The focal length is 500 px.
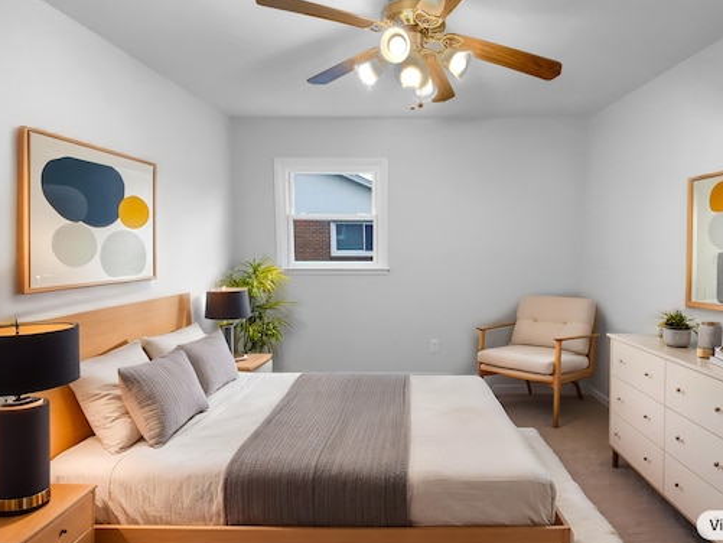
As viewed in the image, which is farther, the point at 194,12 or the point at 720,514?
the point at 194,12

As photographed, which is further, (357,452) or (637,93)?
(637,93)

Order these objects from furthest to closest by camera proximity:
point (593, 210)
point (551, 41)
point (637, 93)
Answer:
1. point (593, 210)
2. point (637, 93)
3. point (551, 41)

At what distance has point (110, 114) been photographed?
9.98 feet

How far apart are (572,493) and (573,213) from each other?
2.81 m

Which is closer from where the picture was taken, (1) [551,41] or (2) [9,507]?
(2) [9,507]

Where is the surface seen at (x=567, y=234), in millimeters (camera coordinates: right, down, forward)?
(2034, -362, 4755)

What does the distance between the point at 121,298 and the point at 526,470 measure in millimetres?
2491

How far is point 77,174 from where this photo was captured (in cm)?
269

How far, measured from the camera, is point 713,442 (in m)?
2.15

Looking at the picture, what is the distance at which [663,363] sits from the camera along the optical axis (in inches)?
103

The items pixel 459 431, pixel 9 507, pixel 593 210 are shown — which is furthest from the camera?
pixel 593 210

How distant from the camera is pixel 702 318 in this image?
2954mm

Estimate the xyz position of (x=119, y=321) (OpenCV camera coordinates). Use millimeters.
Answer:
(-1385, 288, 2994)

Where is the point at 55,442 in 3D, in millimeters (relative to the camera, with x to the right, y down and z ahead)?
(-1380, 778, 2380)

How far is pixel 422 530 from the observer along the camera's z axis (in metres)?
1.93

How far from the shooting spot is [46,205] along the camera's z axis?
2498 mm

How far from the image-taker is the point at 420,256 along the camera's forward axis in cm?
485

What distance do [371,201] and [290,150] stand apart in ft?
2.99

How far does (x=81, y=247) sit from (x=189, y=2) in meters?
1.36

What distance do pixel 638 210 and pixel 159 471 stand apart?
366 centimetres

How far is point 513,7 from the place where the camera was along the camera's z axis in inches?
98.1

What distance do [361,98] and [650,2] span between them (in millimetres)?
2263
